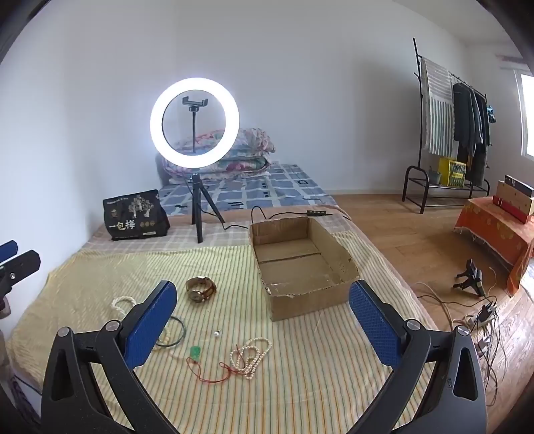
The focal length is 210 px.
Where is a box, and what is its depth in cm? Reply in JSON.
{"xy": [308, 273], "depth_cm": 41.8}
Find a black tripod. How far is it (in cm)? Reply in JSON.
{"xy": [195, 106], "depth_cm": 45.8}
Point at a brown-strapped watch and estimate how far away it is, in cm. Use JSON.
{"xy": [197, 295], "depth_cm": 36.0}
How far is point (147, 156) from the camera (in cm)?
108.4
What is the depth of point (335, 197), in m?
1.846
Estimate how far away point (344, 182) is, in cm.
185.5
